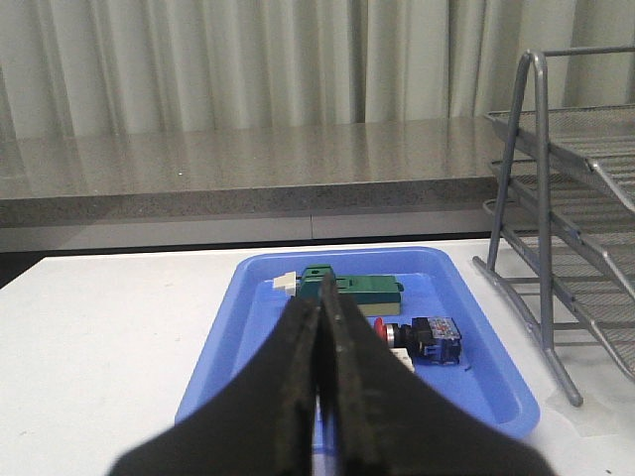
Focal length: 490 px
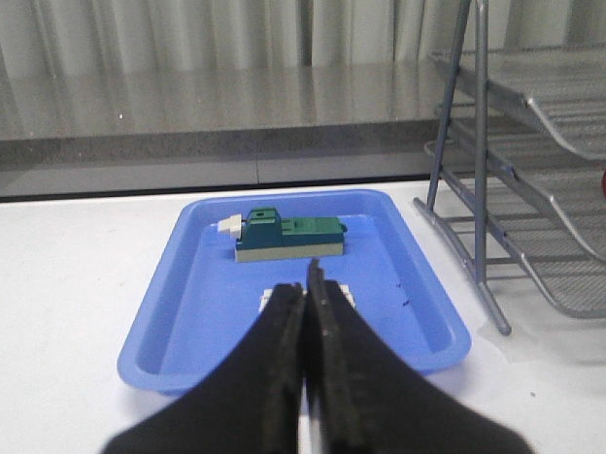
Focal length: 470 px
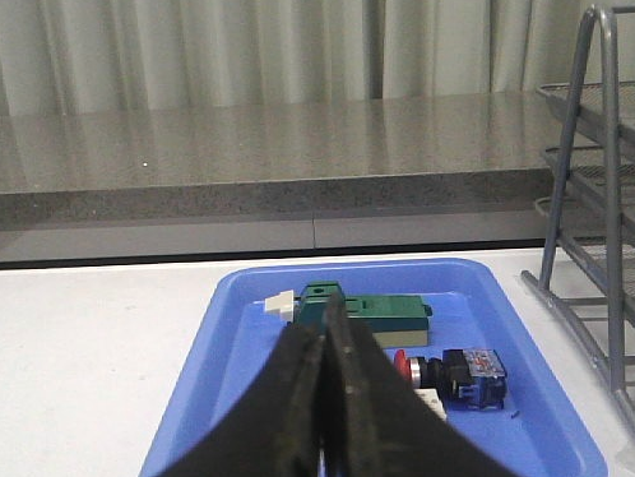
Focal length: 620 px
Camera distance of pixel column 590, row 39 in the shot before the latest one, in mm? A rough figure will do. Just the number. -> 1174
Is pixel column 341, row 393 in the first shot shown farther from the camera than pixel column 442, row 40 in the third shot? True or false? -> False
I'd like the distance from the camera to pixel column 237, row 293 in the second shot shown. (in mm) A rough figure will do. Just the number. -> 473
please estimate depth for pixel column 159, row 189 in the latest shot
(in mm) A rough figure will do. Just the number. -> 716
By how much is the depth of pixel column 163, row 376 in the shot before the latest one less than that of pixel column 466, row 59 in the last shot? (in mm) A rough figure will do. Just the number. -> 843
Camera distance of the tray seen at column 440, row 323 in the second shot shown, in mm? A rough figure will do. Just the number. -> 382
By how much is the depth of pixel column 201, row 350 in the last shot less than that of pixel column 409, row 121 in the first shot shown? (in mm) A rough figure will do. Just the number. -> 707
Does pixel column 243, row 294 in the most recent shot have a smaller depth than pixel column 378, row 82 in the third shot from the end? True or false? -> True
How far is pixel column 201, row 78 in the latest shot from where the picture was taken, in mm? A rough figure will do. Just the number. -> 1257
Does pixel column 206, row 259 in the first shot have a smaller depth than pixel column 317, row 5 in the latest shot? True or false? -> True
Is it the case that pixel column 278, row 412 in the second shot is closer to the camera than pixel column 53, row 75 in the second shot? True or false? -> True
